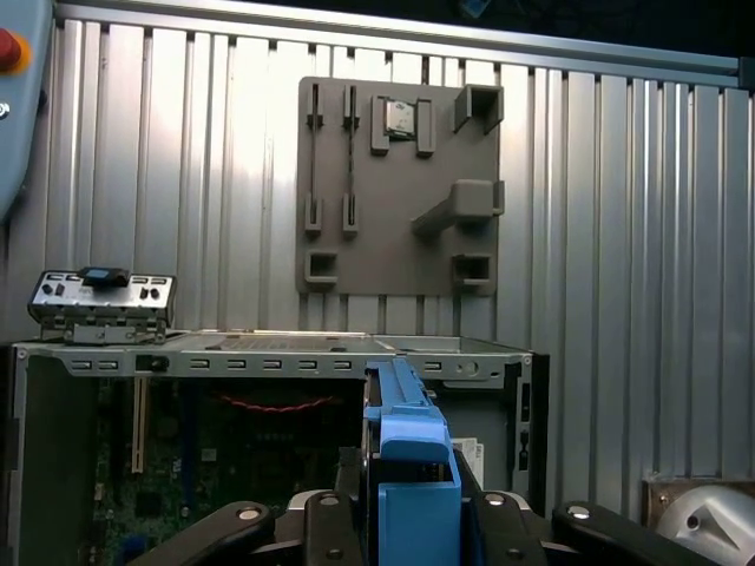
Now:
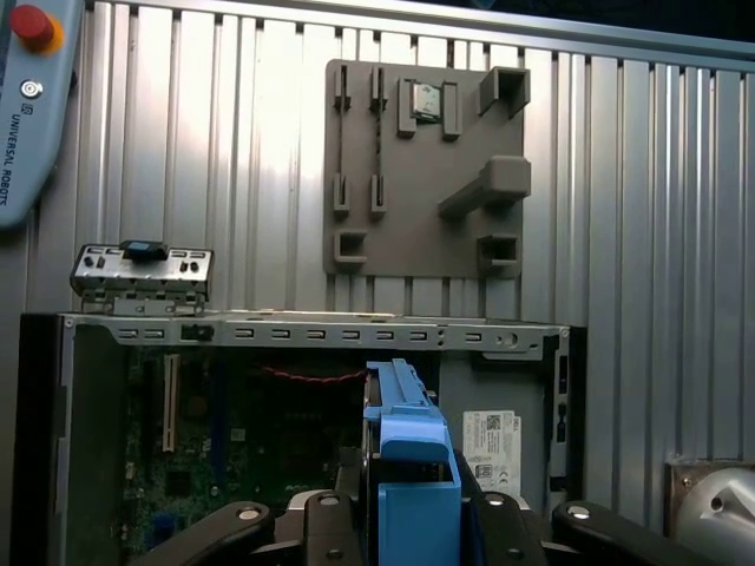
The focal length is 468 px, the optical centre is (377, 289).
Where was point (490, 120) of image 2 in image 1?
[465, 136]
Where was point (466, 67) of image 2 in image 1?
[441, 84]
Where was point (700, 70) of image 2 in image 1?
[678, 85]
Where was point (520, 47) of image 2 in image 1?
[496, 63]
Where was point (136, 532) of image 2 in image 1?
[105, 554]
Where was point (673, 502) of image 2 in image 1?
[649, 520]
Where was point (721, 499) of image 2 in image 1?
[697, 517]
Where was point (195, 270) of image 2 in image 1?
[155, 297]
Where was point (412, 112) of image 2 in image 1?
[385, 130]
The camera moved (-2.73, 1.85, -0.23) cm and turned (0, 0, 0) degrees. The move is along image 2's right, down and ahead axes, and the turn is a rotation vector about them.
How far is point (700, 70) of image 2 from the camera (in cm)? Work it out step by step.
In image 1: (678, 85)
Lens distortion: small
Without the rotation = (678, 85) rotated by (0, 0, 0) degrees = (678, 85)
Disparity in x = 678 - 700 = -22 px
Pixels from centre = 678 - 377 = 301 px
Depth = (focal length × move right - pixels from centre × move ahead) / disparity = (468 × (-2.73) - 301 × (-0.23)) / (-22) = (-1277.64 - (-69.23)) / (-22) = -1208.41 / (-22) = 54.9 cm
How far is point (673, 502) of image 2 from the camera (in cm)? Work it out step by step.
In image 1: (649, 520)
Lens distortion: small
Without the rotation = (649, 520) rotated by (0, 0, 0) degrees = (649, 520)
Disparity in x = 649 - 673 = -24 px
Pixels from centre = 649 - 377 = 272 px
Depth = (focal length × move right - pixels from centre × move ahead) / disparity = (468 × (-2.73) - 272 × (-0.23)) / (-24) = (-1277.64 - (-62.56)) / (-24) = -1215.08 / (-24) = 50.6 cm
